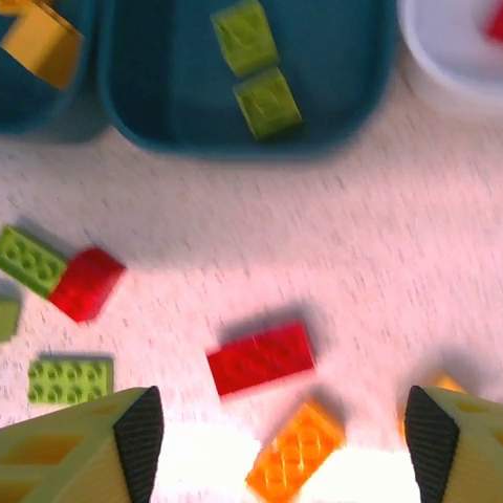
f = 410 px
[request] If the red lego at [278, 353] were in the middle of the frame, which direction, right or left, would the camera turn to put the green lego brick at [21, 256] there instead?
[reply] Left.
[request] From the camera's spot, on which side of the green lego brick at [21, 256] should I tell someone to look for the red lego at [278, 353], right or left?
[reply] Right.
